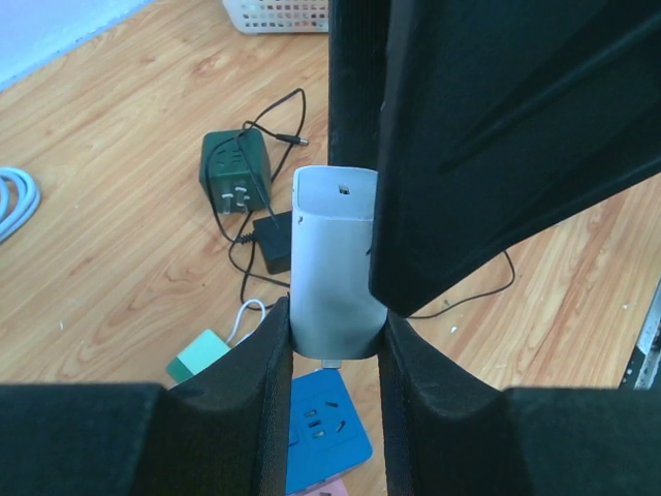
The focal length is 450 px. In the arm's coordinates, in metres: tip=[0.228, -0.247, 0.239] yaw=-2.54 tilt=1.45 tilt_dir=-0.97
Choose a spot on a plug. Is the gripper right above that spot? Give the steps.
Plug: at (336, 258)
Going straight down, the gripper lands at: (341, 307)
Error right in the image ~ -0.001 m
Error up in the image ~ -0.010 m, after correcting for the viewing angle (in raw pixels, the point is above the landing spot)
Image right, in the arm's axes = (cos(yaw), sin(yaw)) = (cos(-2.54), sin(-2.54)) = (-0.824, -0.566)
Image up, in the arm's axes = (-sin(yaw), cos(yaw)) = (0.566, -0.824)
Move = error right * image right + error up * image up = -0.001 * (-0.824, -0.566) + (-0.010) * (0.566, -0.824) = (-0.005, 0.009) m
Target = tip + move = (0.228, -0.247) + (-0.005, 0.009) = (0.223, -0.238) m
Length of the move = sqrt((-0.005)**2 + 0.009**2) = 0.010 m
Lined up (within 0.02 m)? 0.010 < 0.02, so yes
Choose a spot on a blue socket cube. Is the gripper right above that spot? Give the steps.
Blue socket cube: at (323, 432)
Going straight down, the gripper lands at: (341, 307)
Error right in the image ~ -0.008 m
Error up in the image ~ -0.012 m
Image right, in the arm's axes = (cos(yaw), sin(yaw)) = (cos(-2.54), sin(-2.54)) = (-0.824, -0.566)
Image up, in the arm's axes = (-sin(yaw), cos(yaw)) = (0.566, -0.824)
Move = error right * image right + error up * image up = -0.008 * (-0.824, -0.566) + (-0.012) * (0.566, -0.824) = (0.000, 0.014) m
Target = tip + move = (0.228, -0.247) + (0.000, 0.014) = (0.228, -0.233) m
Length of the move = sqrt(0.000**2 + 0.014**2) = 0.014 m
Lined up (within 0.02 m)? 0.014 < 0.02, so yes
